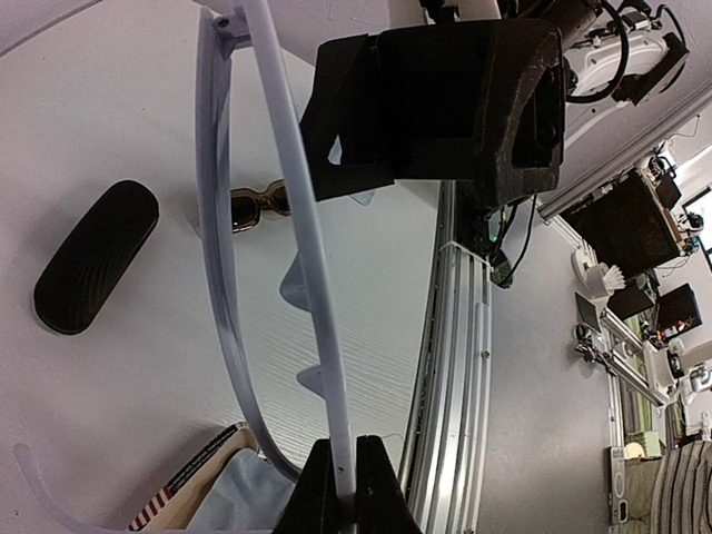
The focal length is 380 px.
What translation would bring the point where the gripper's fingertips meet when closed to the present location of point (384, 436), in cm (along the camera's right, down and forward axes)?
(4.2, 13.7, 28.5)

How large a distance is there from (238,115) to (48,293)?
34.9cm

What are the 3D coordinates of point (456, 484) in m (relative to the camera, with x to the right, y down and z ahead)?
(0.129, 0.261, 0.377)

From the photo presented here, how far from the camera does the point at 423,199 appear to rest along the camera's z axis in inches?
24.12

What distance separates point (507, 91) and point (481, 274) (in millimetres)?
527

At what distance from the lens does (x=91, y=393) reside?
25.6 centimetres

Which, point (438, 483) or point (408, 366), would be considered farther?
point (408, 366)

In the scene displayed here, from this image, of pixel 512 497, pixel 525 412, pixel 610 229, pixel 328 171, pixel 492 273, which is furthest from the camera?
pixel 610 229

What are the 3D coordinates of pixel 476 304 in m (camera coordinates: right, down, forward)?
(0.194, 0.065, 0.538)

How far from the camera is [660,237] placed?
1453 mm

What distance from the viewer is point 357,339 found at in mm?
421

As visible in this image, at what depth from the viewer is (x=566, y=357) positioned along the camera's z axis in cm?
62.9

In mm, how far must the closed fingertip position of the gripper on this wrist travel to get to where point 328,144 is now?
93

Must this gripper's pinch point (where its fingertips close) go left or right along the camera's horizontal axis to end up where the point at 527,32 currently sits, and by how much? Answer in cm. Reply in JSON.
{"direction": "right", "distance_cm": 6.0}

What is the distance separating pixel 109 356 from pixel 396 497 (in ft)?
1.000

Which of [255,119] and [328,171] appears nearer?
[328,171]

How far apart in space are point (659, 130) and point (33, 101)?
106.1 centimetres

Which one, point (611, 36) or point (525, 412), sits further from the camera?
point (525, 412)

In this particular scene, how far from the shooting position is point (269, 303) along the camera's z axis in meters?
0.387

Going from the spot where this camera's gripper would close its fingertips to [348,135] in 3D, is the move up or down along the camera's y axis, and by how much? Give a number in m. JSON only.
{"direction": "up", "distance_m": 0.100}

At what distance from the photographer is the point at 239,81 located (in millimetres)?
525

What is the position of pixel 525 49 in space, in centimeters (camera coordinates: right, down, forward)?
(5.4, -6.4, 9.4)

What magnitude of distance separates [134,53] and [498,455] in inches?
30.19

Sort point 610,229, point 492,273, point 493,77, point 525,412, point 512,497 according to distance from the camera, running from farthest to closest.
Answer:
point 610,229 → point 492,273 → point 525,412 → point 512,497 → point 493,77

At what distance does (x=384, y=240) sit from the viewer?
0.517m

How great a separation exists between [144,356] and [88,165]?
0.220 m

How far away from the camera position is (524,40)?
0.097 metres
